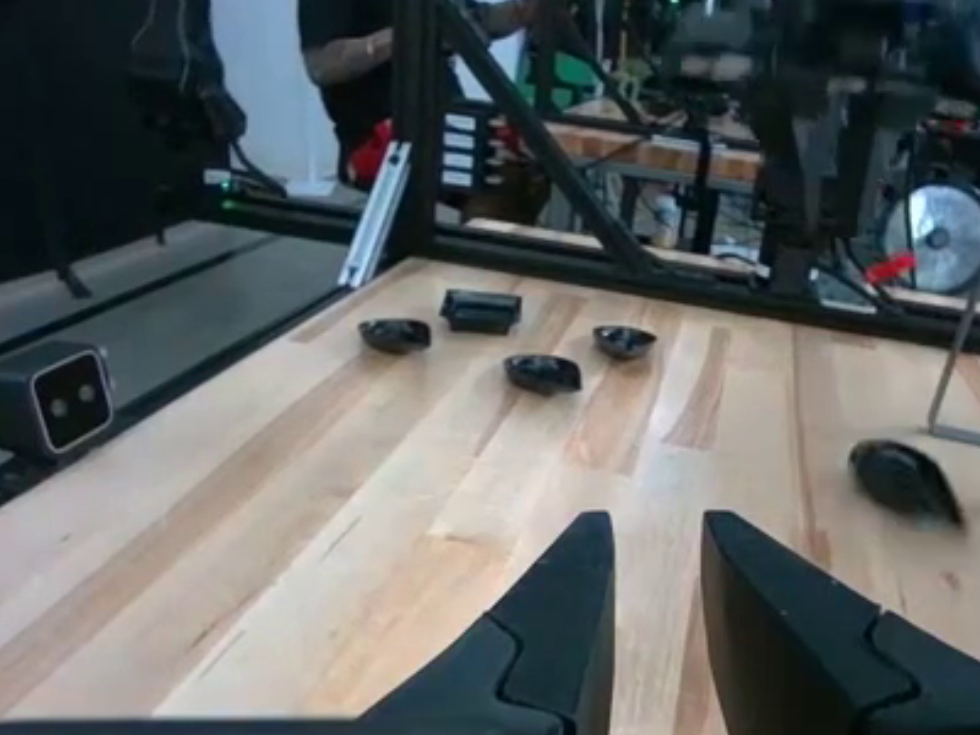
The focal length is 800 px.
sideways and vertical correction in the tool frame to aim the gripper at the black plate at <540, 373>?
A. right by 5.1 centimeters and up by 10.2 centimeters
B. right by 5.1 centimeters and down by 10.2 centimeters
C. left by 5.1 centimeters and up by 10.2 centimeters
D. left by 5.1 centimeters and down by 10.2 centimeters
D.
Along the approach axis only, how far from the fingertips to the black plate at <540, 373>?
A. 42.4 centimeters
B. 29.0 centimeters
A.
